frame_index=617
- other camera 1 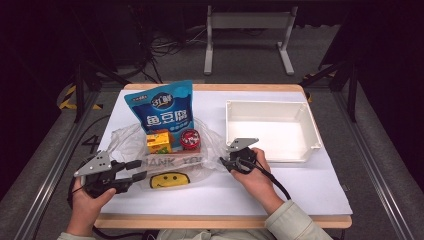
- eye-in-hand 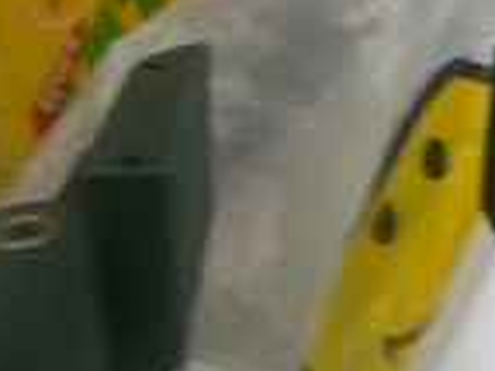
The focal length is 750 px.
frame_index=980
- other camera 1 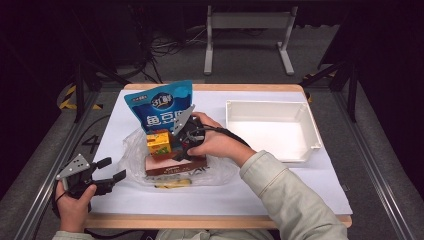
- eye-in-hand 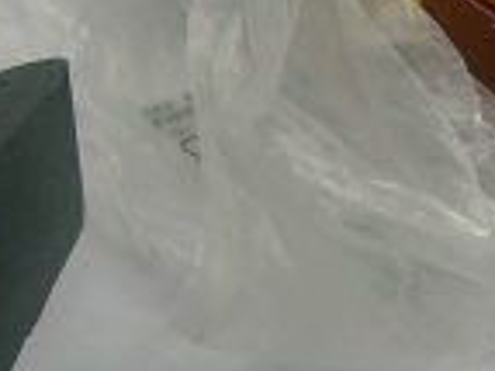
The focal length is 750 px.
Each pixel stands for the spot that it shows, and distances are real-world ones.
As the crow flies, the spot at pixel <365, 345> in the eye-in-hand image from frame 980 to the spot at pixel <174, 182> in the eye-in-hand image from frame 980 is 7 centimeters.
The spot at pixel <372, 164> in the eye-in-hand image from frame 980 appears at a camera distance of 14 centimeters.
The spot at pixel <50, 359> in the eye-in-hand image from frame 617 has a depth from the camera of 6 centimeters.
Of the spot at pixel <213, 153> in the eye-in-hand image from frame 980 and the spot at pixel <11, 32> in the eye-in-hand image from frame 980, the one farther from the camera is the spot at pixel <11, 32> in the eye-in-hand image from frame 980.
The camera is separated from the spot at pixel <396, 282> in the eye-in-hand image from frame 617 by 18 centimeters.
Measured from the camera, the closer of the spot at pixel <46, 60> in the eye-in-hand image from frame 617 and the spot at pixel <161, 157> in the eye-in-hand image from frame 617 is the spot at pixel <161, 157> in the eye-in-hand image from frame 617.
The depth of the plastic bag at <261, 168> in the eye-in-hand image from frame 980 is 11 centimeters.
